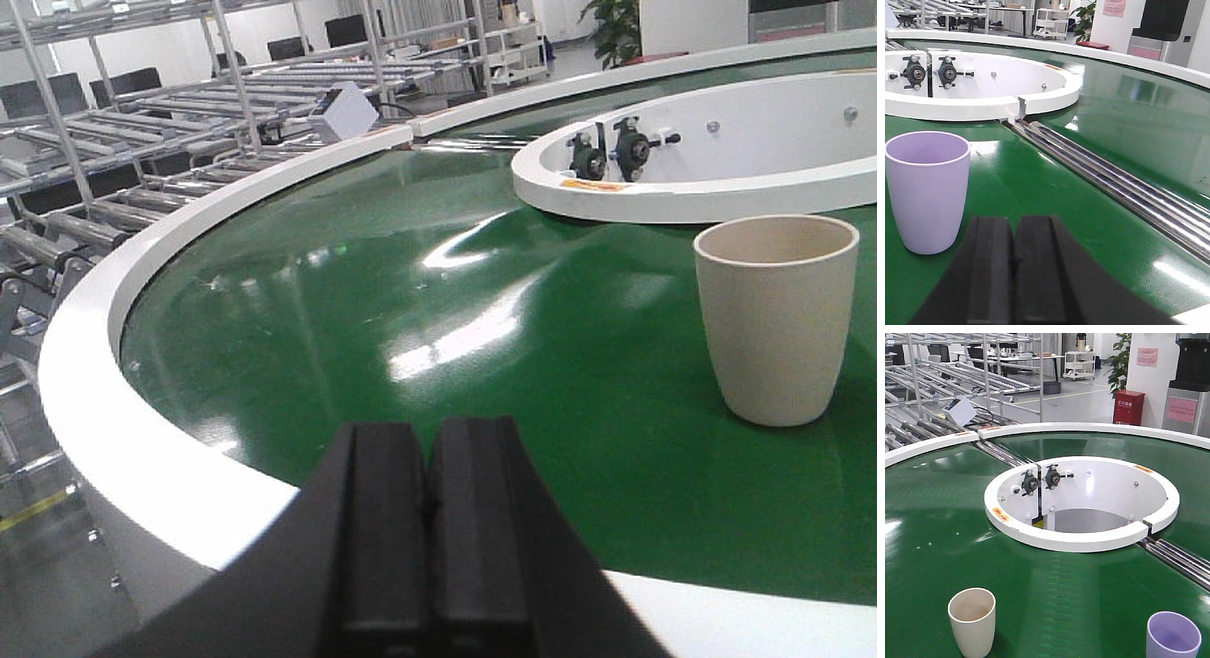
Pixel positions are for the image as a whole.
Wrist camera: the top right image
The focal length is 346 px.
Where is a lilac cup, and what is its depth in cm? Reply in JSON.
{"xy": [926, 190], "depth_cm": 29.5}
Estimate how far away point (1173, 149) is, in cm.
63.5
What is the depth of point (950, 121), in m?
0.667
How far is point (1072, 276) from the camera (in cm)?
8.2
